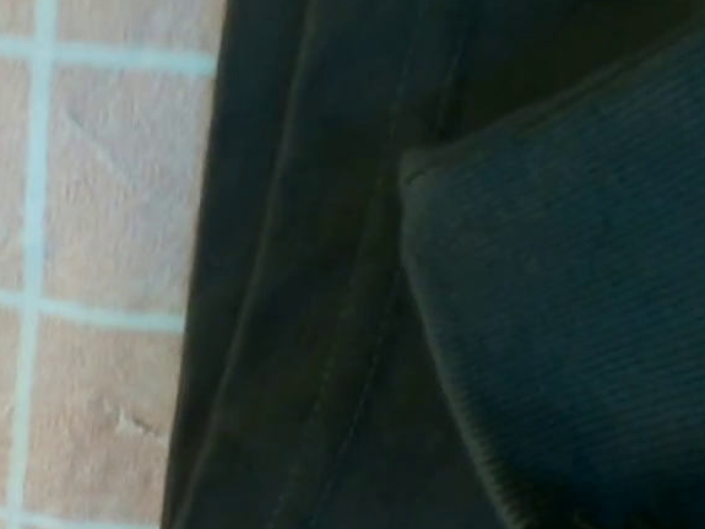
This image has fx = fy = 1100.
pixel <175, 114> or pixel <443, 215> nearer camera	Pixel <443, 215>
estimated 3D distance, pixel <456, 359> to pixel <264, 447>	1.6 inches
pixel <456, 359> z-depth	5.0 inches
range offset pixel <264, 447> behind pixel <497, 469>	1.2 inches
